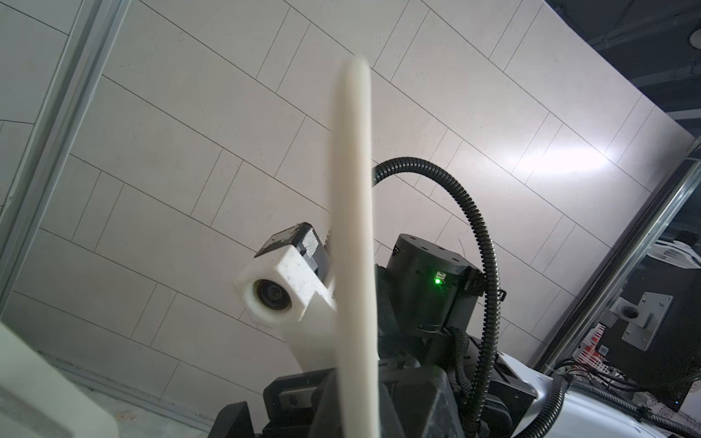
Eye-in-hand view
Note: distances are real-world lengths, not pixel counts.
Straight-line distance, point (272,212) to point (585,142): 63 cm.
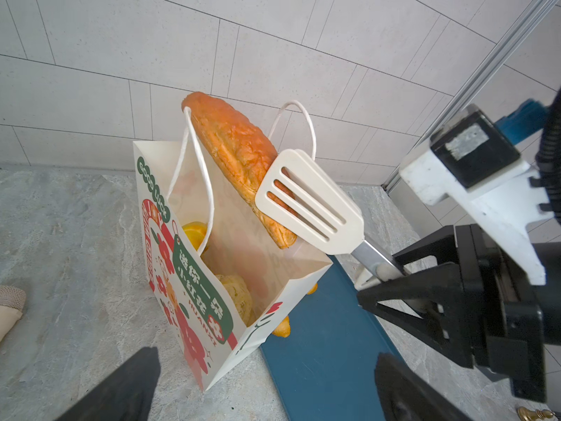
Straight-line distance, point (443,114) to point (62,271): 106 cm.
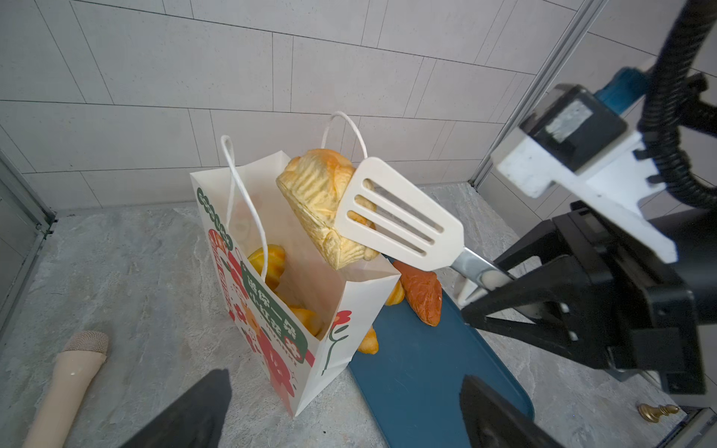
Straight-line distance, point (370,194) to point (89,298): 52 cm.
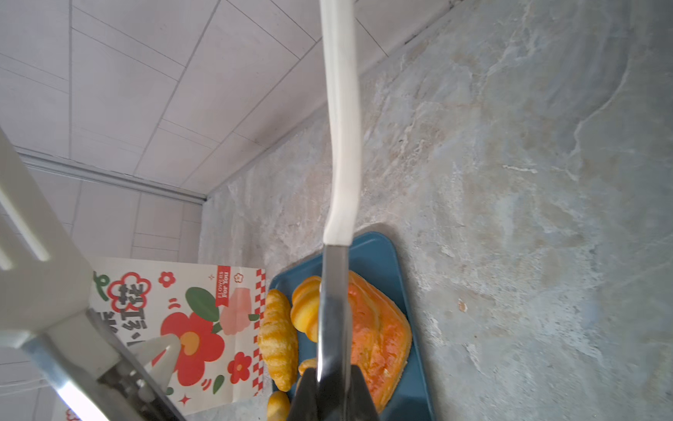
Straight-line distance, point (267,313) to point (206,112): 38 cm.
